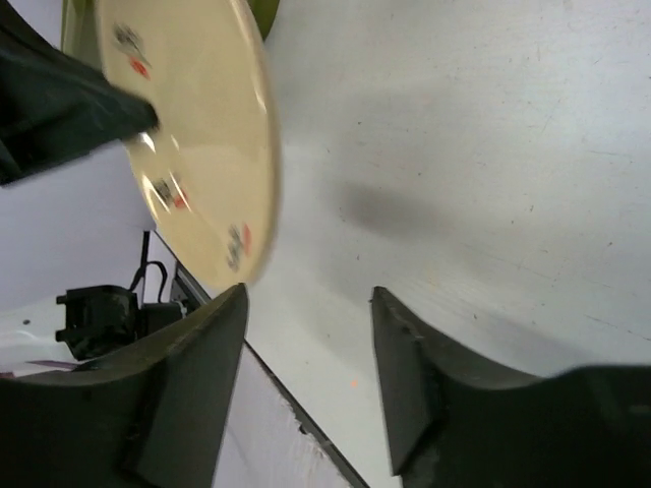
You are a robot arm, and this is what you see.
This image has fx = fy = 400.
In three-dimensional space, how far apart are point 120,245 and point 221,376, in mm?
754mm
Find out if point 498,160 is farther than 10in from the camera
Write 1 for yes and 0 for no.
0
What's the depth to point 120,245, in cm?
77.2cm
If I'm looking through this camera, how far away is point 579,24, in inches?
6.4in
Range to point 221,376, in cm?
11.6cm
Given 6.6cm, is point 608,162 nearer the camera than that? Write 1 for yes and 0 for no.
0
